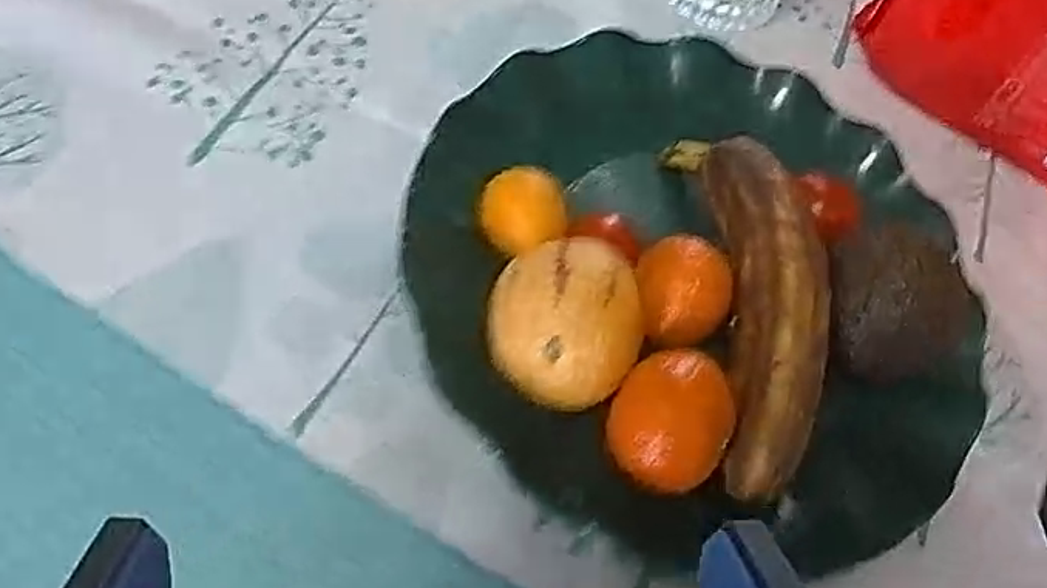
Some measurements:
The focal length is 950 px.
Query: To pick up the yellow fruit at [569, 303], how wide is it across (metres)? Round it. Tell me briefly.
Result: Edge to edge, the yellow fruit at [569, 303] spans 0.05 metres.
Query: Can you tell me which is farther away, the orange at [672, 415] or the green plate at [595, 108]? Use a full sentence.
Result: In terms of distance to the camera, between the orange at [672, 415] and the green plate at [595, 108] the larger belongs to the green plate.
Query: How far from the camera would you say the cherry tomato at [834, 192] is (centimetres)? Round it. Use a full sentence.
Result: Along the camera's viewing axis, the cherry tomato at [834, 192] is 37 centimetres out.
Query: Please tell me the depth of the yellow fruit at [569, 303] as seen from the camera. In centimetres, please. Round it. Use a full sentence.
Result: Looking through the camera, the yellow fruit at [569, 303] is about 29 centimetres away.
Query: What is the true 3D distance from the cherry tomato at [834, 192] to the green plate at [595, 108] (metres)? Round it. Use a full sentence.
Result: The distance separating the cherry tomato at [834, 192] and the green plate at [595, 108] is roughly 0.11 metres.
